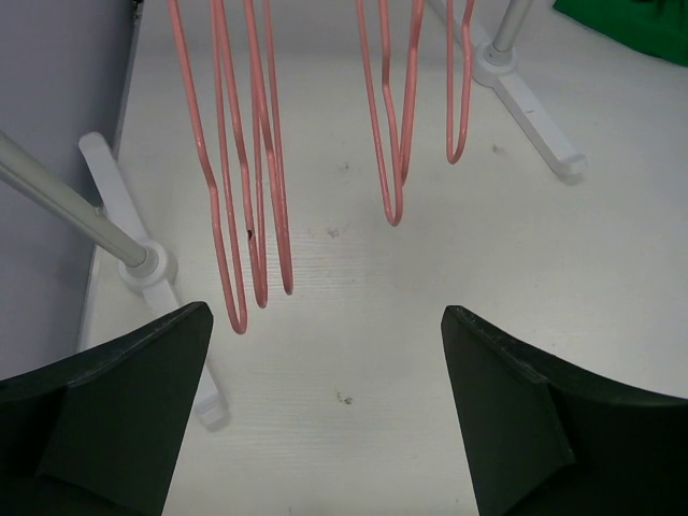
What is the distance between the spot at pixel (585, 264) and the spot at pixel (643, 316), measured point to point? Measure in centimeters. 8.3 centimeters.
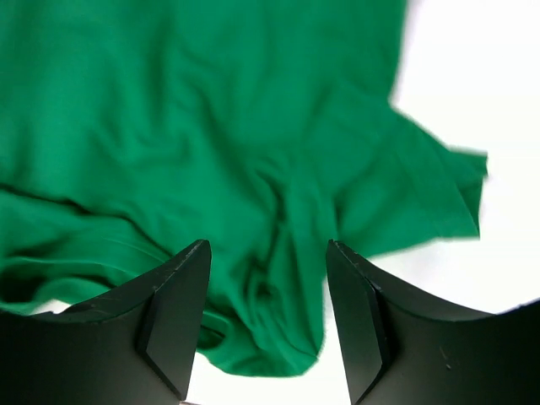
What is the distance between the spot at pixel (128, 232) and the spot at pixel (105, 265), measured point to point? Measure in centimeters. 2.9 centimeters.
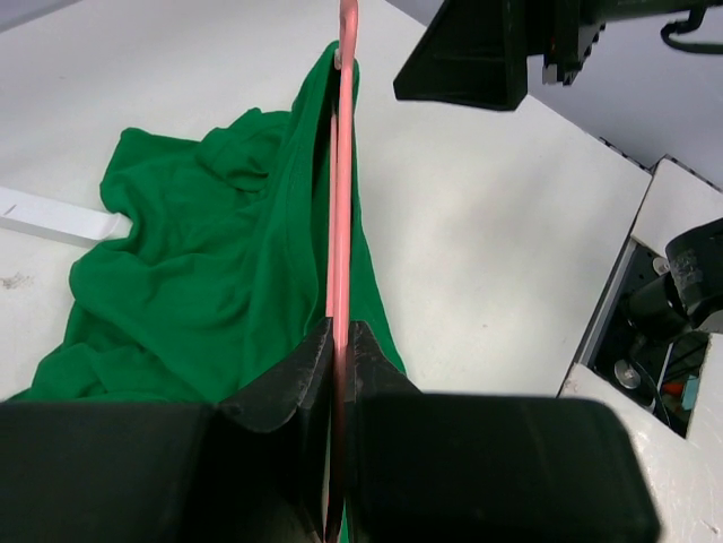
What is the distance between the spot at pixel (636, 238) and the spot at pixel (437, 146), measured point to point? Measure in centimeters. 27.0 centimeters.
